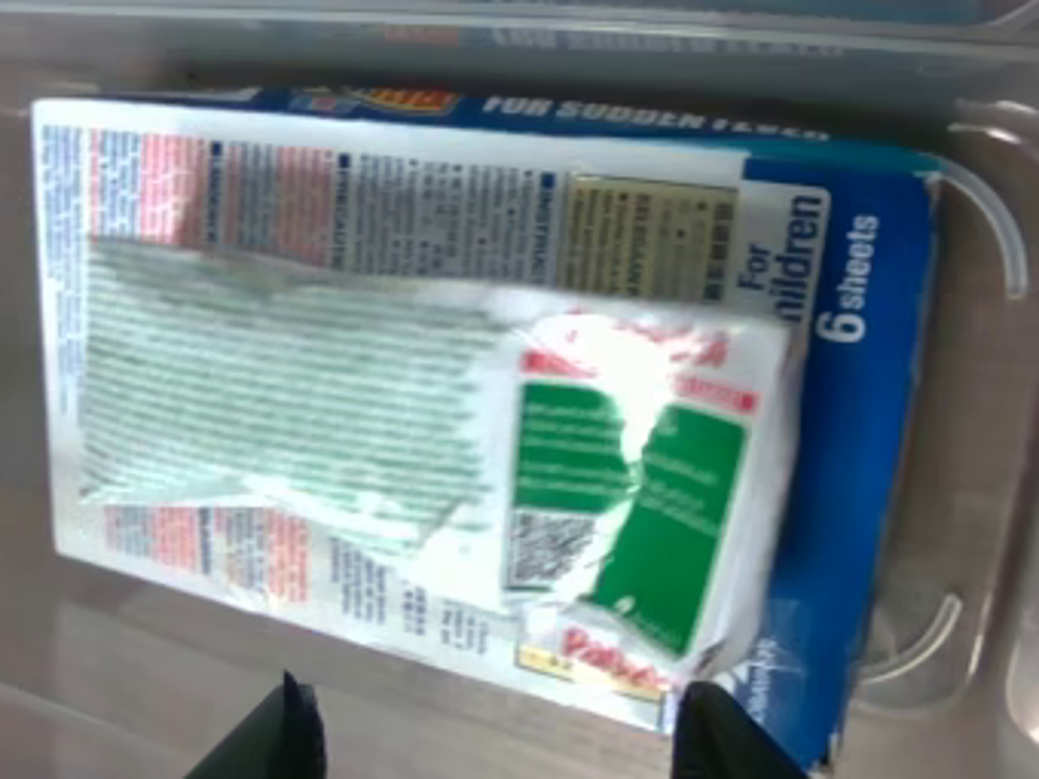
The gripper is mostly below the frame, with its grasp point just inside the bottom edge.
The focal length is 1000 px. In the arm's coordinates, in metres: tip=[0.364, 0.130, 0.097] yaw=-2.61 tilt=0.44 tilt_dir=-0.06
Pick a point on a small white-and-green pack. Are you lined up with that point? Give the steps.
Small white-and-green pack: pixel (646, 514)
Going straight down, the gripper lands at: (626, 585)
Gap right in the image: about 0.003 m
Gap up in the image: about 0.011 m
Image right, in the arm's axes = (cos(yaw), sin(yaw)) = (cos(-2.61), sin(-2.61)) = (-0.862, -0.507)
Image up, in the arm's axes = (-sin(yaw), cos(yaw)) = (0.507, -0.862)
Move = gap right * image right + gap up * image up = 0.003 * (-0.862, -0.507) + 0.011 * (0.507, -0.862) = (0.003, -0.011) m
New position = tip + move = (0.364, 0.130) + (0.003, -0.011) = (0.367, 0.119) m
Length of the move = sqrt(0.003^2 + (-0.011)^2) = 0.011 m
Lined up (within 0.02 m)? 0.011 < 0.02, so yes
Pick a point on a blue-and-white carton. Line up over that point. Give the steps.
Blue-and-white carton: pixel (417, 209)
Going straight down, the gripper lands at: (626, 585)
Gap right in the image: about -0.044 m
Gap up in the image: about 0.051 m
Image right, in the arm's axes = (cos(yaw), sin(yaw)) = (cos(-2.61), sin(-2.61)) = (-0.862, -0.507)
Image up, in the arm's axes = (-sin(yaw), cos(yaw)) = (0.507, -0.862)
Move = gap right * image right + gap up * image up = -0.044 * (-0.862, -0.507) + 0.051 * (0.507, -0.862) = (0.064, -0.022) m
New position = tip + move = (0.364, 0.130) + (0.064, -0.022) = (0.428, 0.108) m
Length of the move = sqrt(0.064^2 + (-0.022)^2) = 0.068 m
Lined up already (within 0.02 m)? 0.068 >= 0.02, so no
